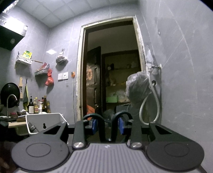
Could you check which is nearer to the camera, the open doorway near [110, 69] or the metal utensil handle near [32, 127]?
metal utensil handle
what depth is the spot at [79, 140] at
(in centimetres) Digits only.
6.1
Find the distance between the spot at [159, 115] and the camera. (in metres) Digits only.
0.769
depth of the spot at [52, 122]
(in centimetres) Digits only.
25.1
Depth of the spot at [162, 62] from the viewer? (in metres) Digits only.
0.658
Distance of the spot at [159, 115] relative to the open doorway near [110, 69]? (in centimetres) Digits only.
183.6
